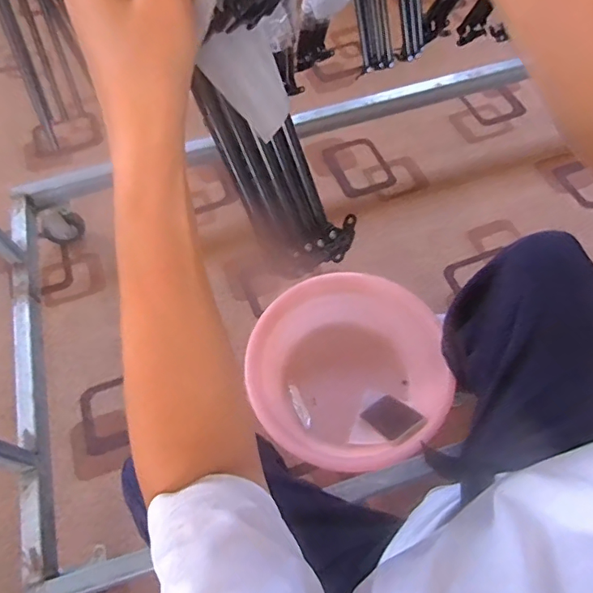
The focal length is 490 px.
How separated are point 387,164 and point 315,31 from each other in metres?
0.546

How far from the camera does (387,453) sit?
827 millimetres

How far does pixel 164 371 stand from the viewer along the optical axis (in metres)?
0.258

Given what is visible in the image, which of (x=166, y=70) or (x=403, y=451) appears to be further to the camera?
(x=403, y=451)

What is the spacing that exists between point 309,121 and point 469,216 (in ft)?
1.429

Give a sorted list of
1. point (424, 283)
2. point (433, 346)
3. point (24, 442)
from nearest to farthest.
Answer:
point (24, 442) → point (433, 346) → point (424, 283)

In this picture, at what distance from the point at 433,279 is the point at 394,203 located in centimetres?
21.2

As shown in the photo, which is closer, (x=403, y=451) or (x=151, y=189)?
(x=151, y=189)

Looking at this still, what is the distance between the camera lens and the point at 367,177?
4.077ft

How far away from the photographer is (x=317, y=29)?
760 mm

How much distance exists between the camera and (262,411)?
0.838 m

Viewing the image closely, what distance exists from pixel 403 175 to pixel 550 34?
0.993 meters

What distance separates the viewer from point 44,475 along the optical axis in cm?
77.3

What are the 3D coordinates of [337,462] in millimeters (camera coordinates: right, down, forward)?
(68, 276, 812)

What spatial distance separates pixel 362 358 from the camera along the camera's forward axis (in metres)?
1.001

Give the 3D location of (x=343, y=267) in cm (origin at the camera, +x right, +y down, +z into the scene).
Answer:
(10.2, -6.3, 107.7)

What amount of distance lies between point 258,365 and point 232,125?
646 millimetres

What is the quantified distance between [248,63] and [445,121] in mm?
1192

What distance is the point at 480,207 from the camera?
3.831ft

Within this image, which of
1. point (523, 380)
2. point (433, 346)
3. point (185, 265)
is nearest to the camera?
point (185, 265)

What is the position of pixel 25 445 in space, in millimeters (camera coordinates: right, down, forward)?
(-431, 236, 781)

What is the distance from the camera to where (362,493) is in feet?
2.394

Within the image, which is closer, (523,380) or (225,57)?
(225,57)
